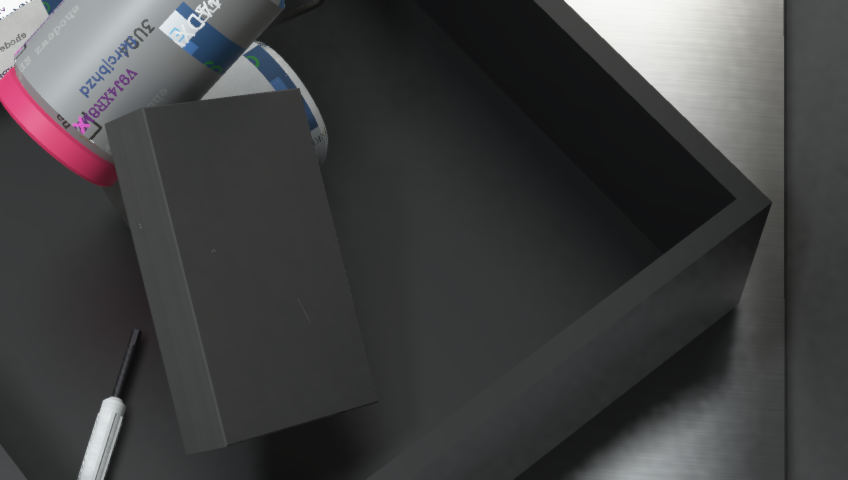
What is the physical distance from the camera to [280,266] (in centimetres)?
98.8

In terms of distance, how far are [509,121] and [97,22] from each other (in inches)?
11.39

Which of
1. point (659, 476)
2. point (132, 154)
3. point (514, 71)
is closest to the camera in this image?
point (132, 154)

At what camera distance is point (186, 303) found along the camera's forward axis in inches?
37.30

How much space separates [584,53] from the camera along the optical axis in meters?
1.040

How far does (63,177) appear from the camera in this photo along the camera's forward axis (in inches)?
44.69

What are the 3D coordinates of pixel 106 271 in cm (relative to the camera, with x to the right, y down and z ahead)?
(-18.4, 1.8, 110.5)

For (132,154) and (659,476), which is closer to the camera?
(132,154)

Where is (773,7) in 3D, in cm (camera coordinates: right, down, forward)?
(22.0, -14.6, 119.7)

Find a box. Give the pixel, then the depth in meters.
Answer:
(240,266), 0.971 meters

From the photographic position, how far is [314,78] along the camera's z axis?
1.168 m

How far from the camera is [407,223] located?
1.120 metres

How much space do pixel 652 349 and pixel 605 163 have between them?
0.121 metres

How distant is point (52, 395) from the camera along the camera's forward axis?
1068 mm

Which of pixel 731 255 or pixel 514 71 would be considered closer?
pixel 731 255

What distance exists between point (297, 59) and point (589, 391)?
0.297m

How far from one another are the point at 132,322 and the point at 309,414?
6.24 inches

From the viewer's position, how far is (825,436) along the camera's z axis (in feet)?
3.108
